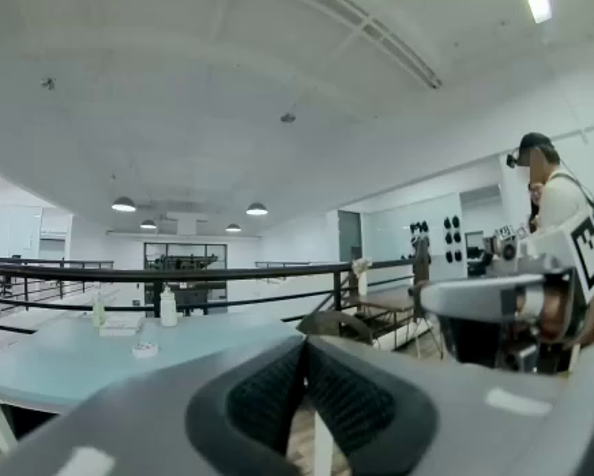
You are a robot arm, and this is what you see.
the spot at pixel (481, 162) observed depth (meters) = 2.18
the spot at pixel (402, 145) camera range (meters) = 3.05
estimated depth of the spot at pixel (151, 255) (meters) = 5.93
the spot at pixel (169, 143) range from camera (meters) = 3.75
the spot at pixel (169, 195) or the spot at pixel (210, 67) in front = spot at pixel (210, 67)
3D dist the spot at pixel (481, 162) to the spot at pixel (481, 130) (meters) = 0.45
